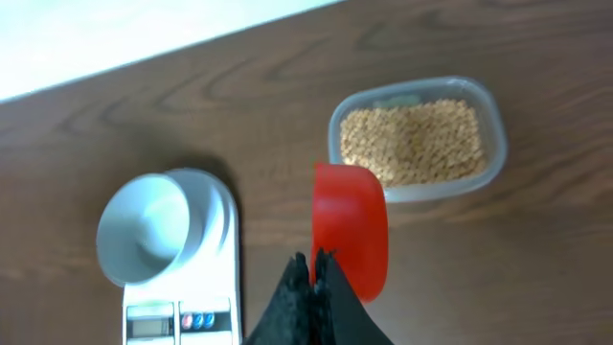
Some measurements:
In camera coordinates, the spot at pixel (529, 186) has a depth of 0.325 metres.
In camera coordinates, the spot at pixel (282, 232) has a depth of 0.381 metres.
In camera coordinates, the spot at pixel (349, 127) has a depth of 0.333 metres.
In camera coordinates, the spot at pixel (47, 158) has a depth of 0.533 metres.
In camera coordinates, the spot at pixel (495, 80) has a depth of 0.370 metres.
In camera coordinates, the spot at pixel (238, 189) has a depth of 0.415 metres.
